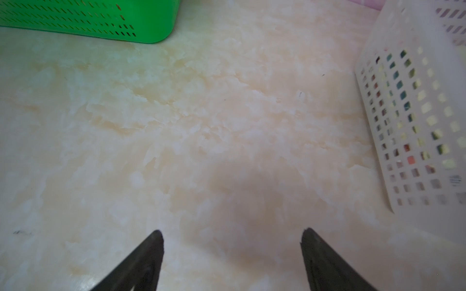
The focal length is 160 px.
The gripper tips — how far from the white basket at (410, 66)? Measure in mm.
196 millimeters
